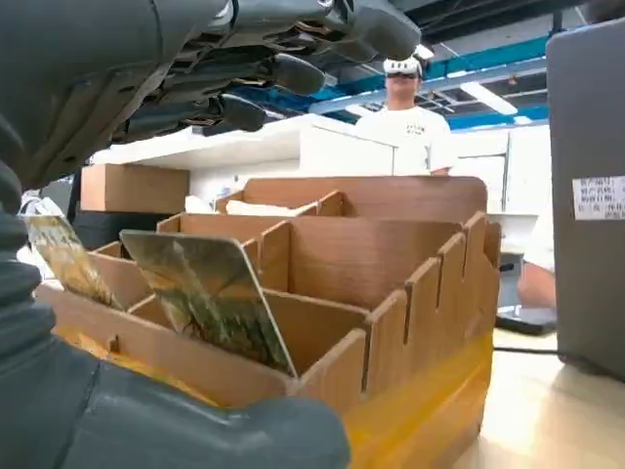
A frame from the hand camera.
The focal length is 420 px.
Tell me if the spot at (194,375) is nearer to the camera than 6 cm. Return a boolean.
False
For the log: distance between the spot at (194,375) and the spot at (431,309) (cm)?
8.2
Ranking the spot at (189,263) and the spot at (431,309) by distance from the camera, which comes out farther?
spot at (431,309)
closer one? the spot at (100,319) / the spot at (355,320)
spot at (355,320)
is the spot at (309,332) more distant from the lens than the spot at (363,350)
Return a boolean.
True
What is the true 3D distance from the spot at (363,350) to the spot at (355,320) (cm)?
1.1
What is the Euclidean distance between the spot at (309,332) and the spot at (189,263) (cm)?
4.7
